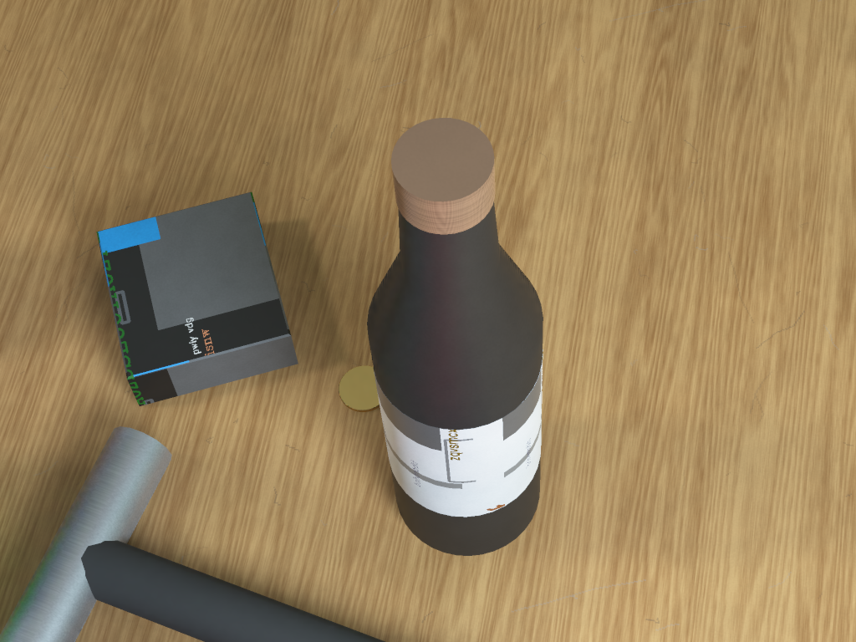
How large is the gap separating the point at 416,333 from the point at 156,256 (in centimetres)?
21.8

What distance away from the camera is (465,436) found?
555 millimetres

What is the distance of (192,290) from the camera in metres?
0.69

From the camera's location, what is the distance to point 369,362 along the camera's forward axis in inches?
27.44

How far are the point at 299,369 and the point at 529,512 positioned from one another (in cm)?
12.3

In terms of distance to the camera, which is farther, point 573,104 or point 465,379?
point 573,104

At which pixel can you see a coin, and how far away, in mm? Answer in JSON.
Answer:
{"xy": [359, 389], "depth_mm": 688}

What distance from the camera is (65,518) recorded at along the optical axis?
645 mm

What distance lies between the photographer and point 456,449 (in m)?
0.56

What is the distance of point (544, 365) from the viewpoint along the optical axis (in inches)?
27.23

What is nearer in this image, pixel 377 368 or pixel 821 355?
pixel 377 368

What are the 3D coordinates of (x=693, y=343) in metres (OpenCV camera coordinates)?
(0.115, 0.010, 0.693)

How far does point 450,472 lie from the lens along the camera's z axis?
1.906ft

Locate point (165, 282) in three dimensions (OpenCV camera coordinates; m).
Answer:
(-0.113, -0.016, 0.692)

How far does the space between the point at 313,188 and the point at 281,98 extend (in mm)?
56

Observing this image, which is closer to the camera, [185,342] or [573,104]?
[185,342]

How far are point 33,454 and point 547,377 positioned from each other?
222 millimetres

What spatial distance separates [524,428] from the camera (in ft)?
1.88
